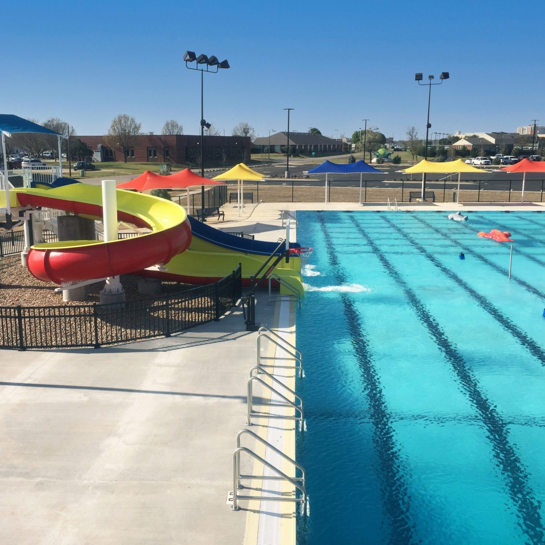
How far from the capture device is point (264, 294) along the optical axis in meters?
16.2

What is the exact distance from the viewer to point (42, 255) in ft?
41.1

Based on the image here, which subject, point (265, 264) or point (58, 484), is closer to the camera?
point (58, 484)

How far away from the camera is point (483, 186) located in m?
52.1

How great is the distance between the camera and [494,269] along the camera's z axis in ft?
66.0

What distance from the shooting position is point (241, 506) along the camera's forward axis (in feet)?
21.8

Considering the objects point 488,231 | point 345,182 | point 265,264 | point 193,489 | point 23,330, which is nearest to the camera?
point 193,489

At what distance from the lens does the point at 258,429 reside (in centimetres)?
850

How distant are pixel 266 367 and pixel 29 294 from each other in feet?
26.3

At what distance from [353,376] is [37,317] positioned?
20.3ft

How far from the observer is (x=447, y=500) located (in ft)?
24.1

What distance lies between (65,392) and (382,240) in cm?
1849

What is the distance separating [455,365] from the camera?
11758mm

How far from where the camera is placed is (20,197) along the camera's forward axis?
1562cm

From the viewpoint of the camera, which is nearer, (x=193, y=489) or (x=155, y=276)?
(x=193, y=489)

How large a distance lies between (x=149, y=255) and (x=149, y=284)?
2.95 m

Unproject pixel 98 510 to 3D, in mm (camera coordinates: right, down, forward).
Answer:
(-1946, 2657, 6555)

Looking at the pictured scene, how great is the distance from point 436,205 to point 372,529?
109ft

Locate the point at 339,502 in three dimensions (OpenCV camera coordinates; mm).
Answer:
(827, 2849, 7273)

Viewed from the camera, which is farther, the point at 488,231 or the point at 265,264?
the point at 488,231

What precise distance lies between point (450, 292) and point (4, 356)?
1203 centimetres

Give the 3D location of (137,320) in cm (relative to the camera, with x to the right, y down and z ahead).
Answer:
(-314, 112, 1359)

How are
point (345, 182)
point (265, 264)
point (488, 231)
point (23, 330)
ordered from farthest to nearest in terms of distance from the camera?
point (345, 182), point (488, 231), point (265, 264), point (23, 330)
